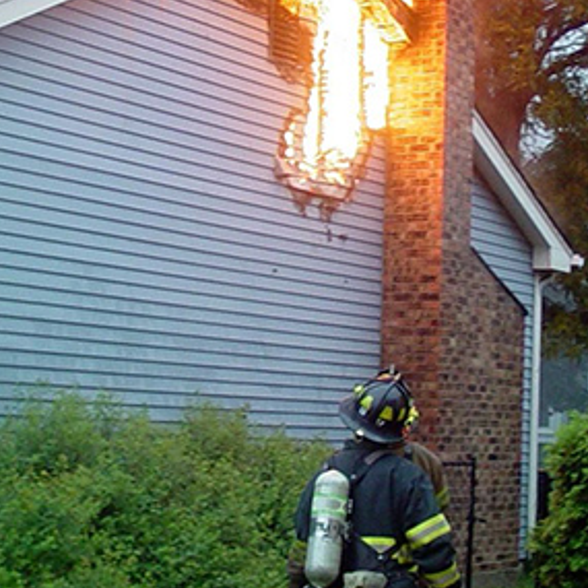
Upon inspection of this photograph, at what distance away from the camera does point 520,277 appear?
17741 millimetres

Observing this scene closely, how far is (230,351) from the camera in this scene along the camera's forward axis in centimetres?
1336

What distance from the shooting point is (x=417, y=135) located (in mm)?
14820

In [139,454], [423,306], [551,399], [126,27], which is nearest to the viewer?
[139,454]

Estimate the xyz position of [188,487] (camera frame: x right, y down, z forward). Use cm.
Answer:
(-68, 125, 1049)

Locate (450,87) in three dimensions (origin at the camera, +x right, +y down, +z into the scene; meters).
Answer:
(1.45, -1.91, 14.76)

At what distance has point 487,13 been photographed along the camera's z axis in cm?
2386

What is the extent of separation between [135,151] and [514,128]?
13869mm

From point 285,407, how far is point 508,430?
3.06m

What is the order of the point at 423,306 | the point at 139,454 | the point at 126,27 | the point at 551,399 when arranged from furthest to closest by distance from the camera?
the point at 551,399, the point at 423,306, the point at 126,27, the point at 139,454

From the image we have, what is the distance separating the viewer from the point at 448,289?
1476cm

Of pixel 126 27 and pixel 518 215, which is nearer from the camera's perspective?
pixel 126 27

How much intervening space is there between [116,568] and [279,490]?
7.25 feet

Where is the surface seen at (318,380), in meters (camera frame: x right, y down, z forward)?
(0.22, 0.77, 14.35)

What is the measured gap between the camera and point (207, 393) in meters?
13.1

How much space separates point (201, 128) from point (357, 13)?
2.21 m

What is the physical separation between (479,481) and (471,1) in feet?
15.2

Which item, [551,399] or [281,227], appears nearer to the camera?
[281,227]

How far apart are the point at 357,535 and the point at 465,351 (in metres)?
7.73

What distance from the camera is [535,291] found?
18.2 m

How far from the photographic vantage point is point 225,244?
13370 millimetres

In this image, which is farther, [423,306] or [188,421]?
[423,306]

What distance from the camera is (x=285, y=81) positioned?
14034 millimetres
